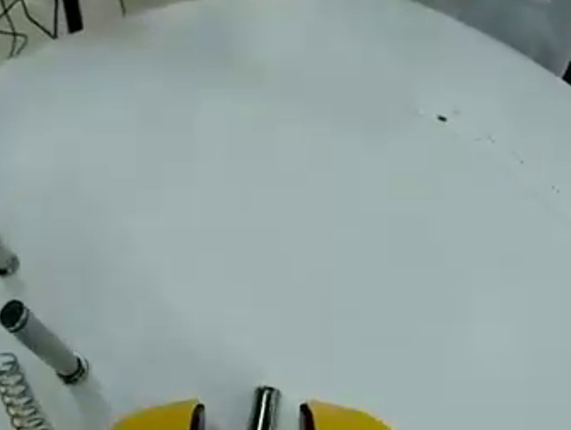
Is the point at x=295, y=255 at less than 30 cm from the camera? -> Yes
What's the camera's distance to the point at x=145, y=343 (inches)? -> 5.9 in
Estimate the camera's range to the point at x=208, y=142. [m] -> 0.259 m
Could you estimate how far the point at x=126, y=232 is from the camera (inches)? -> 7.6 in
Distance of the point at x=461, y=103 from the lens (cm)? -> 37.4 cm
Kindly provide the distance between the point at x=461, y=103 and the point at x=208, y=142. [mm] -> 297 mm
